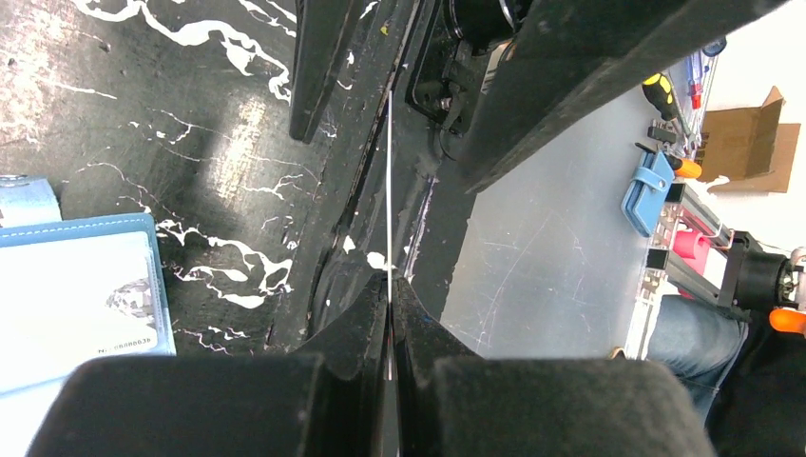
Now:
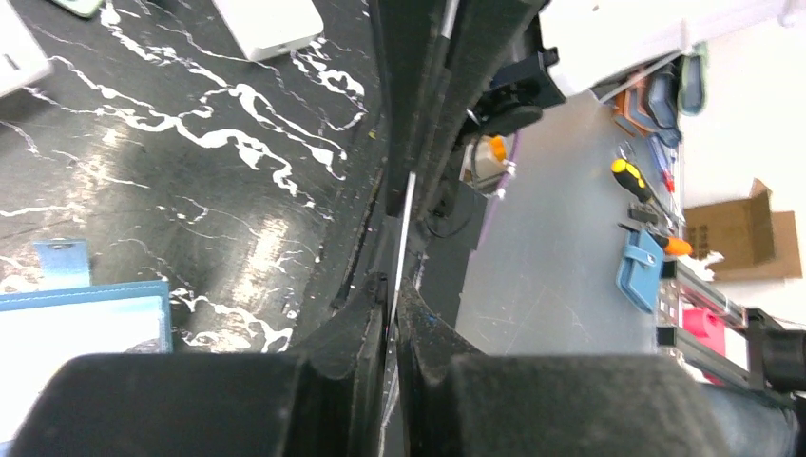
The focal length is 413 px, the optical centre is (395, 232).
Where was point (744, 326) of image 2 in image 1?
[728, 247]
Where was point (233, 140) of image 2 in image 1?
[217, 35]
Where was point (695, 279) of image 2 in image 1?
[697, 203]
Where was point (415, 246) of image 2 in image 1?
[426, 167]
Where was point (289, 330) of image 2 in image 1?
[289, 262]
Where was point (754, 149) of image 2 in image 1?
[784, 52]
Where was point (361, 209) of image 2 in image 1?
[369, 124]
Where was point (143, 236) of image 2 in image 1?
[117, 160]
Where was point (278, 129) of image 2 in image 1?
[273, 21]
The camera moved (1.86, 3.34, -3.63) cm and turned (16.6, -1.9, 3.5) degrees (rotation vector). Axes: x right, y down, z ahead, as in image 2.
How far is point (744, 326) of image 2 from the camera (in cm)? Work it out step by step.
In image 1: (728, 247)
Lens distortion: small
Corrected for the turn = (728, 247) rotated by (-16.6, 1.9, -3.5) degrees = (772, 351)
Parallax in x = 772 - 744 = 28 px
Pixels from centre = 772 - 395 = 377 px
Depth = (focal length · move right - pixels from centre · move ahead) / parallax = (413 · 1.86 - 377 · (-3.63)) / 28 = (768.18 - (-1368.51)) / 28 = 2136.69 / 28 = 76.3 cm
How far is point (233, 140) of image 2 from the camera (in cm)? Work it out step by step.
In image 1: (217, 35)
Lens distortion: small
Corrected for the turn = (217, 35) rotated by (-16.6, 1.9, -3.5) degrees = (240, 178)
Parallax in y = 178 - 140 = 38 px
Pixels from centre = 178 - 232 = -54 px
Depth = (focal length · move down - pixels from centre · move ahead) / parallax = (413 · 3.34 - (-54) · (-3.63)) / 38 = (1379.42 - 196.02) / 38 = 1183.4 / 38 = 31.1 cm
